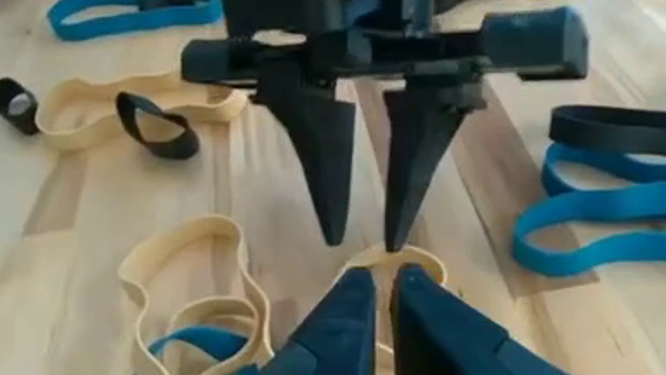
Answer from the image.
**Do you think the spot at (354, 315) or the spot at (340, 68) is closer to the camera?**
The spot at (354, 315).

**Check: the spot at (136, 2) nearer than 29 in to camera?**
Yes.

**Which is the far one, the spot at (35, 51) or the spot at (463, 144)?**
The spot at (35, 51).

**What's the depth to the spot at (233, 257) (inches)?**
11.7 in.

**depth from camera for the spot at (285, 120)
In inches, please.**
10.1 in.

